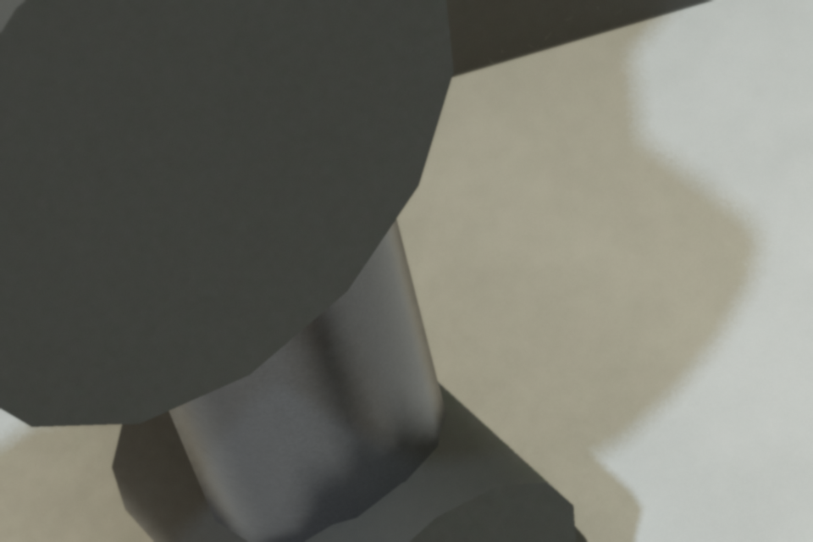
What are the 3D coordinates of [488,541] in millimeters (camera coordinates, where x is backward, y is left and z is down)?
(-545, -21, 68)

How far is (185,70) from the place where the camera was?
0.907ft

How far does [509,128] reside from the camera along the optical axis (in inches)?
31.20

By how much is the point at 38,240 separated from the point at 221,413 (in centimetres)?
22.3

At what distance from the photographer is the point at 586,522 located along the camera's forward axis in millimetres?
695

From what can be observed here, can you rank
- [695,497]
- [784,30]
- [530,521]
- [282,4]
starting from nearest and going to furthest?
[282,4] → [530,521] → [695,497] → [784,30]

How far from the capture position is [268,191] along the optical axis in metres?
0.300

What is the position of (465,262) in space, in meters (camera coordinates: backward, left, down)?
(-0.765, -0.021, -0.003)

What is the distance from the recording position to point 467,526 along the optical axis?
535mm

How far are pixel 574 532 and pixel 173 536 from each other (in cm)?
10.6

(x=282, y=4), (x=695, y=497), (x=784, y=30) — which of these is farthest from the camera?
(x=784, y=30)

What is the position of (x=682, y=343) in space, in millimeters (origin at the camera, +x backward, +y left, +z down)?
(-722, -92, 24)

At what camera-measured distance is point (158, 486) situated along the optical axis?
0.570 meters

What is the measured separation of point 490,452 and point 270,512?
6.0cm

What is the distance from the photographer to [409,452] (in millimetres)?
528

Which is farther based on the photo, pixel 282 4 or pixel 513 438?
pixel 513 438

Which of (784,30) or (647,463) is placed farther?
(784,30)

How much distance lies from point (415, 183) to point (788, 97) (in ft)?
1.534

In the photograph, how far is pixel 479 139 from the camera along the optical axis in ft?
2.603

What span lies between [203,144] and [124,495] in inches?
12.56

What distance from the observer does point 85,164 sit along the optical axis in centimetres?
27.5

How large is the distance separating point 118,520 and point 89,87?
0.494m
